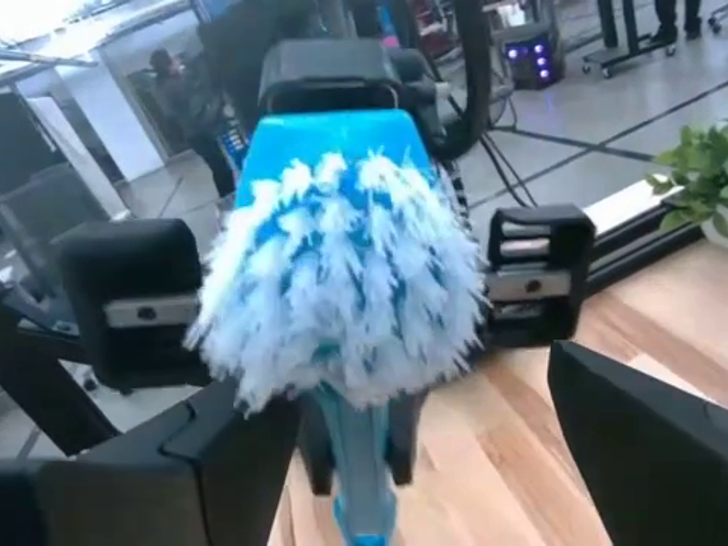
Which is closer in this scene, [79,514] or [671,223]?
[79,514]

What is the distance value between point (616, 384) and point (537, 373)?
429mm

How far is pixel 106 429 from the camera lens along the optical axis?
43.8 cm

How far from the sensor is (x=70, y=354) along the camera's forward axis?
413 millimetres

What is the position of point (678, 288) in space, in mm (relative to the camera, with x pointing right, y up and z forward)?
(332, -17, 504)

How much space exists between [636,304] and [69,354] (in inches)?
21.44

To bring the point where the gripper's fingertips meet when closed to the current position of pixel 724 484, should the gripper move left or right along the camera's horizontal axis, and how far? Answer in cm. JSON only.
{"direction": "right", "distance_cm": 3.0}

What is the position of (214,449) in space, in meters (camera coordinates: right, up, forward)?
(-0.019, -0.023, 0.063)

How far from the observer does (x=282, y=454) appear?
0.299 feet

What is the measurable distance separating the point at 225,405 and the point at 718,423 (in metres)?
0.071

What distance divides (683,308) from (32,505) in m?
0.556

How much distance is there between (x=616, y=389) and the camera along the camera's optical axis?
0.261 ft

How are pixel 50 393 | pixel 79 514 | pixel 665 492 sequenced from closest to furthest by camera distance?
pixel 79 514 < pixel 665 492 < pixel 50 393

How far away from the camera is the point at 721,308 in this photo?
0.454 meters

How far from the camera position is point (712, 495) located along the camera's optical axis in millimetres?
60

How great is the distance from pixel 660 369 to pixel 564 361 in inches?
15.64

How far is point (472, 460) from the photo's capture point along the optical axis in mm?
428

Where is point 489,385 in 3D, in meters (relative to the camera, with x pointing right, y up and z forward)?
(0.127, -0.115, 0.495)

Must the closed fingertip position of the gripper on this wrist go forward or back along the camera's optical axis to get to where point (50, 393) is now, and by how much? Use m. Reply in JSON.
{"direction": "forward", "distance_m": 0.305}

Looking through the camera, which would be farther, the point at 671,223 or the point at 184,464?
the point at 671,223

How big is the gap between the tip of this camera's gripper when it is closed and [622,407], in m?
0.042

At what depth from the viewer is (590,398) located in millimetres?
88

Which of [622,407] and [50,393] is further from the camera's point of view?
[50,393]

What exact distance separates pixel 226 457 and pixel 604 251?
24.36 inches

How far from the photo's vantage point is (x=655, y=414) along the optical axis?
0.070 m

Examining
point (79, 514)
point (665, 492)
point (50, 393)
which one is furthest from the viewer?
point (50, 393)

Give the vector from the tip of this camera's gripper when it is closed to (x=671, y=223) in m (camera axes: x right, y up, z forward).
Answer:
(0.338, 0.075, 0.440)
